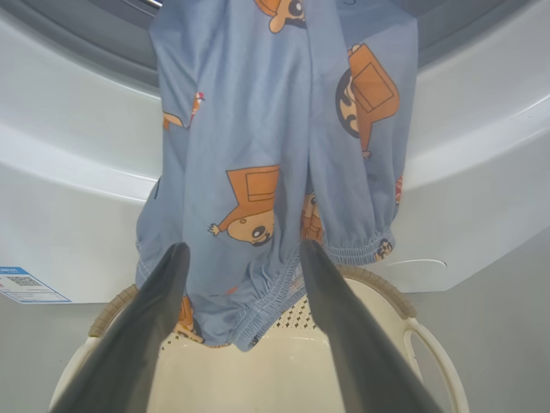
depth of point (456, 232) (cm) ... 23.5
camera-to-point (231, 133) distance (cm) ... 11.5
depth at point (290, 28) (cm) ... 11.3
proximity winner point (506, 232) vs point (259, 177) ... point (259, 177)
